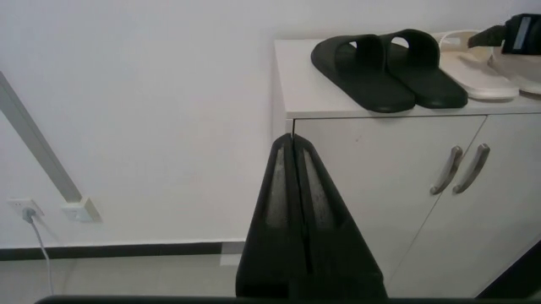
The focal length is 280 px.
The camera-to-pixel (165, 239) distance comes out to 0.77 metres.
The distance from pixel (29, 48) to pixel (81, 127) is 0.15 metres.
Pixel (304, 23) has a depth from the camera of 0.45 metres.
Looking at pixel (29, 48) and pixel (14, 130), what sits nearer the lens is pixel (29, 48).
